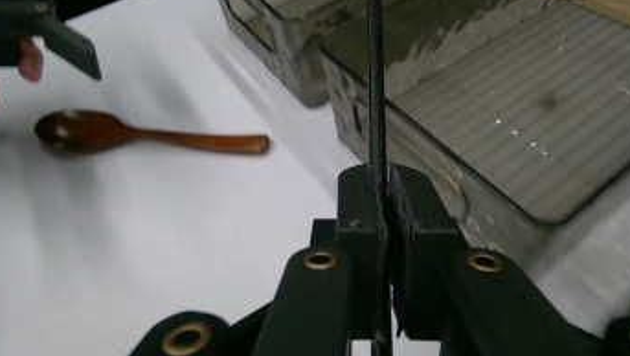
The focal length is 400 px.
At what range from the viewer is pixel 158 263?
0.244m

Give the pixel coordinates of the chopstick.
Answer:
(373, 57)

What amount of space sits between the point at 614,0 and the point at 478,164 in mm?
198

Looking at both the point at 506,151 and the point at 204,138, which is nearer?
the point at 506,151

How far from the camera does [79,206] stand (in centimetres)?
28.3

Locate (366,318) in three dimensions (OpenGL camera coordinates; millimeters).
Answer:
(10, -27, -76)

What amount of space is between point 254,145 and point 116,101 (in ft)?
0.493

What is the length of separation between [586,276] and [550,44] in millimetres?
190

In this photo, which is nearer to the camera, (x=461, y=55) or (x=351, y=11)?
(x=351, y=11)

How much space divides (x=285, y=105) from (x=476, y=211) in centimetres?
18.2

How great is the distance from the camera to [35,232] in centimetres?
27.6

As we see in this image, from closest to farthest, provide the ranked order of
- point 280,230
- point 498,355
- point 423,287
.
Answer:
point 498,355, point 423,287, point 280,230

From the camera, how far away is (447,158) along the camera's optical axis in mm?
159

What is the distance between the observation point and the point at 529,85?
0.274 m

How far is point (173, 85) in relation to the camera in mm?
346

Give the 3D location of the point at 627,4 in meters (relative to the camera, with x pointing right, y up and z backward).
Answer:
(0.244, 0.136, -0.291)

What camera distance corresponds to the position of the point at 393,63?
26.6 centimetres

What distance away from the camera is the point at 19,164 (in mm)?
320
